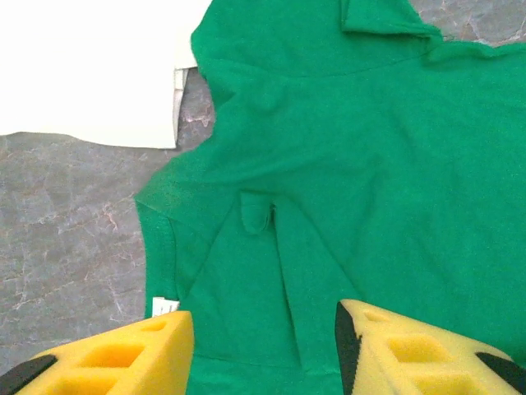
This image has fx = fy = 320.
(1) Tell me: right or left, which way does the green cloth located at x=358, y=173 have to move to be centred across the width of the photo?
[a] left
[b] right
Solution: a
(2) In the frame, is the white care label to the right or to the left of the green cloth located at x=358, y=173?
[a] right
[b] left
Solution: b
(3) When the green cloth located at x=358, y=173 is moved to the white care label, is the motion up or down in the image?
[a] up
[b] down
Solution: b
